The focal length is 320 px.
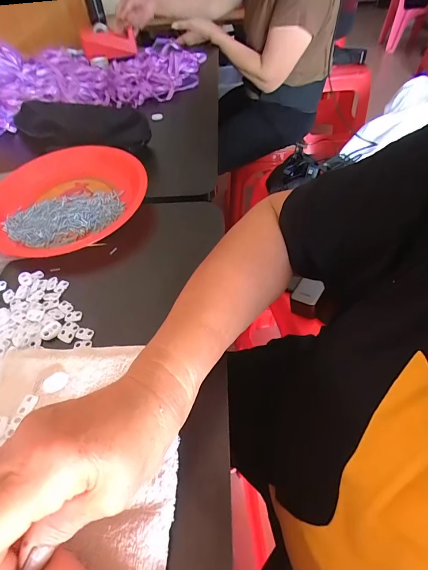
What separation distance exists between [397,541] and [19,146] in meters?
0.825

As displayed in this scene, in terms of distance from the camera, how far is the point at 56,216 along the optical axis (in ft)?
1.473

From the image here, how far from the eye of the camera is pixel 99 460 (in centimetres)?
15.9

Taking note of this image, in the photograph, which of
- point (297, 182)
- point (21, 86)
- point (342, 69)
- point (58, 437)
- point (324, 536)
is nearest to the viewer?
point (58, 437)

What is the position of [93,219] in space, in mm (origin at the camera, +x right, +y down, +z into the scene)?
(-165, -90, 441)

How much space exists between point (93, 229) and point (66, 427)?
0.327 metres

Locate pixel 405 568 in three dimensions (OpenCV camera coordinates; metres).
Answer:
(0.109, 0.161, 0.184)

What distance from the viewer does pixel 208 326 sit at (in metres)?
0.243

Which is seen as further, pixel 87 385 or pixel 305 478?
pixel 305 478

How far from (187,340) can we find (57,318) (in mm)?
200

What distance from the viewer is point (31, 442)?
0.500 feet

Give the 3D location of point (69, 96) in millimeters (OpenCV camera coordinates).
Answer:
(-283, -370, 632)

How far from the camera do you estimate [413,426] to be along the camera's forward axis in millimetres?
198

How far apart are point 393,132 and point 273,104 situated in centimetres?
60.6

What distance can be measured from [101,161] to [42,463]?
463 millimetres

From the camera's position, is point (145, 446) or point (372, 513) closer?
point (145, 446)

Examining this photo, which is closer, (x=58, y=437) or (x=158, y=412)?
(x=58, y=437)

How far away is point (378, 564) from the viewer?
199mm

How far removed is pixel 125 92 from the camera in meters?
0.712

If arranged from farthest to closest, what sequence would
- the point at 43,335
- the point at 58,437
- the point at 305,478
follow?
1. the point at 305,478
2. the point at 43,335
3. the point at 58,437

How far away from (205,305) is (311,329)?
1.477ft

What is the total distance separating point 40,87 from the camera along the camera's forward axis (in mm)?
613

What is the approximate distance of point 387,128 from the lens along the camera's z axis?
1277 millimetres
